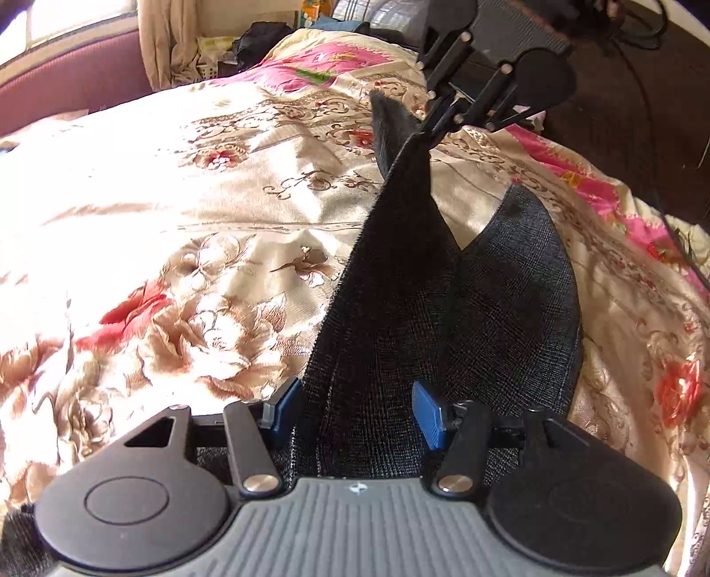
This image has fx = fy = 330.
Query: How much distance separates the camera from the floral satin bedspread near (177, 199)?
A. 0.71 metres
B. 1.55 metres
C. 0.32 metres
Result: C. 0.32 metres
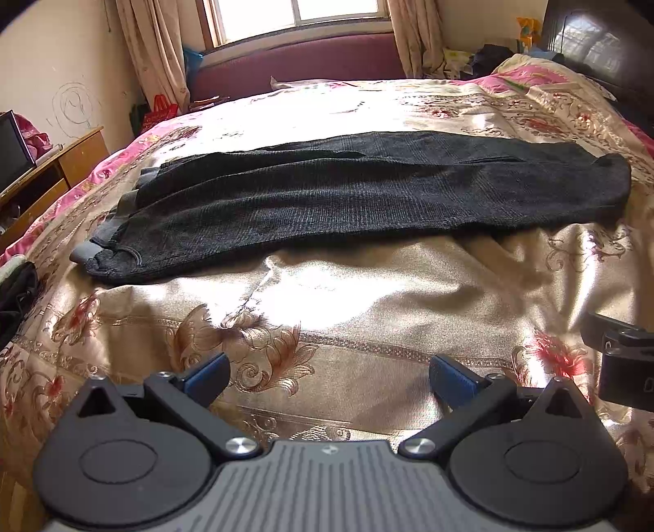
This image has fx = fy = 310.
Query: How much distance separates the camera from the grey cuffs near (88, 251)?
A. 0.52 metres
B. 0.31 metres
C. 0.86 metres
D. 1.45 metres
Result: B. 0.31 metres
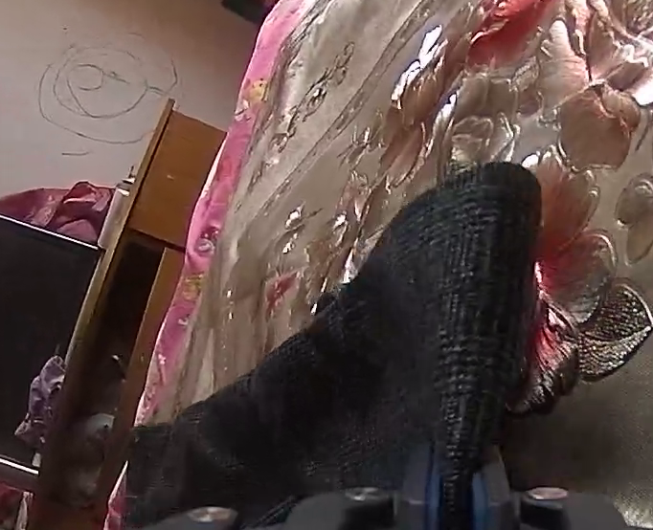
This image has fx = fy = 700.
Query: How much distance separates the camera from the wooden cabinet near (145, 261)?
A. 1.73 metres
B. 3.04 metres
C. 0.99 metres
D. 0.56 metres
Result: A. 1.73 metres
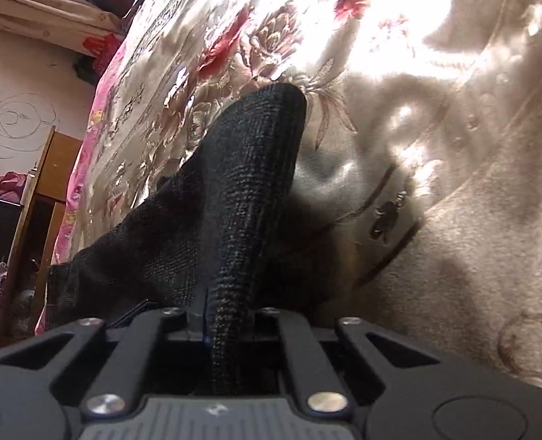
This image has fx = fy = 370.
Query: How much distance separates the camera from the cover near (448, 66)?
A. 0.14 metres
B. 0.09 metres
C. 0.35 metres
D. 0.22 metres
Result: A. 0.14 metres
